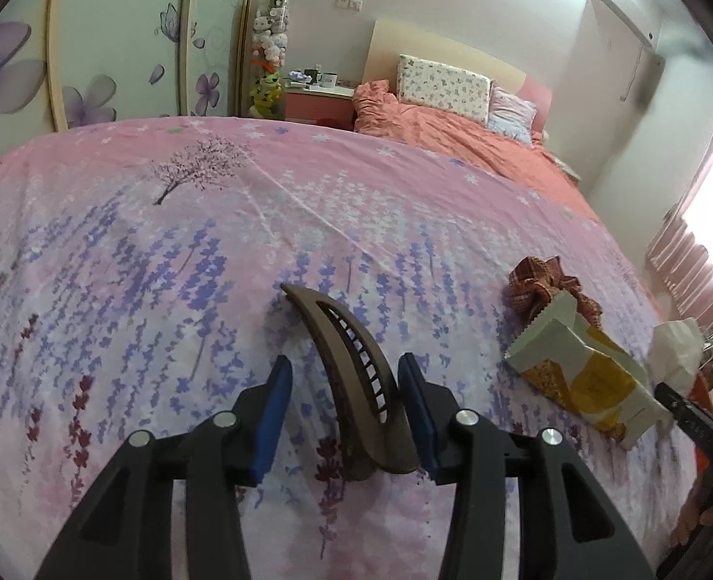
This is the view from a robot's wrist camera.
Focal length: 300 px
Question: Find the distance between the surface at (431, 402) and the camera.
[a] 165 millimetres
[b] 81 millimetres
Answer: b

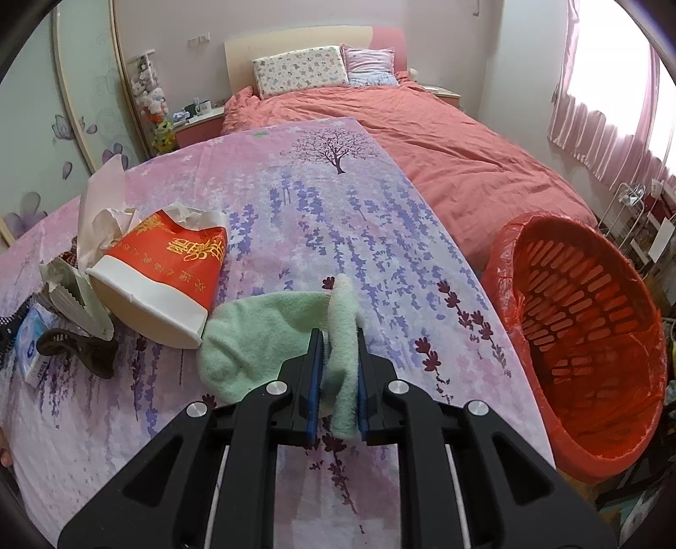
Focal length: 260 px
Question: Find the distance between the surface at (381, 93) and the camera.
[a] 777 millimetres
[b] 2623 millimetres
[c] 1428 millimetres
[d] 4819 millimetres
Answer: c

